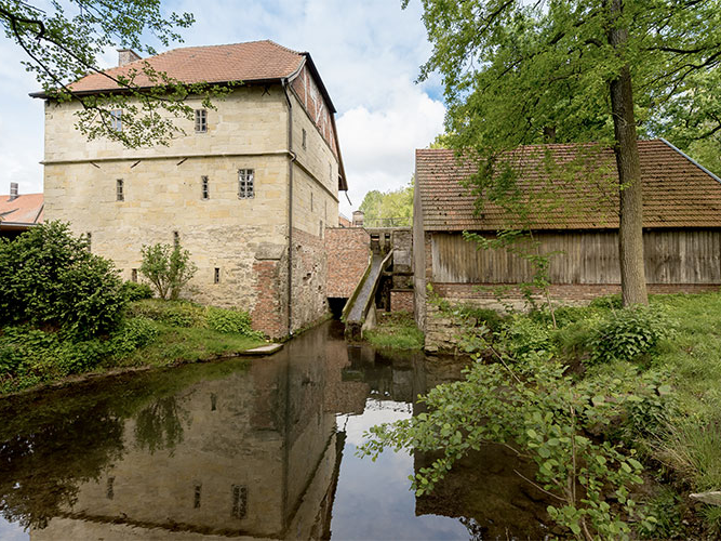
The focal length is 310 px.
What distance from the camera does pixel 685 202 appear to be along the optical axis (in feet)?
29.1

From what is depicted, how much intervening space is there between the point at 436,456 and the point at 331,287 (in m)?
13.3

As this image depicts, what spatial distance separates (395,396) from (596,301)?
7.06 m

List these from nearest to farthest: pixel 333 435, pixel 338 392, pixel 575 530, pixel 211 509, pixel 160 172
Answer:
pixel 575 530 → pixel 211 509 → pixel 333 435 → pixel 338 392 → pixel 160 172

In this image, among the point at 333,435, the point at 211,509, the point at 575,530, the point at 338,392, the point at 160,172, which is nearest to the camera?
the point at 575,530

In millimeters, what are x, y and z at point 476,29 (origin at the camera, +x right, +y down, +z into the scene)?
(2501, -5136, 6438)

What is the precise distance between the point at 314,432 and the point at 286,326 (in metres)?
6.46

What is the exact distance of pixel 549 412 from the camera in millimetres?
2118

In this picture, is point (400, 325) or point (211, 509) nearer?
point (211, 509)

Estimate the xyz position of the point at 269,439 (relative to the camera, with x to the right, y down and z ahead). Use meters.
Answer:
(-1.49, 2.83, 5.31)

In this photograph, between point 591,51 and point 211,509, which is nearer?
point 211,509

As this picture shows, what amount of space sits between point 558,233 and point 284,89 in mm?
10490

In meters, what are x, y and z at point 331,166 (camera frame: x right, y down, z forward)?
(-1.58, -6.03, 18.07)

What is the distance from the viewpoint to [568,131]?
1044 centimetres

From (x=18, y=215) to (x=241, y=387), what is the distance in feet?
93.8

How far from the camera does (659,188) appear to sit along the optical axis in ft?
30.4

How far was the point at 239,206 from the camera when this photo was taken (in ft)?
38.5

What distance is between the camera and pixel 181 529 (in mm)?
3544

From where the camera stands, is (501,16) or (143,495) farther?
(501,16)

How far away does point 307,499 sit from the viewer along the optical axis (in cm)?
402

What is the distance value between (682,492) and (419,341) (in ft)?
24.7

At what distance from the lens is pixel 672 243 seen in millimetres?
8785

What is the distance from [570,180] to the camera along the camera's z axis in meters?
6.11
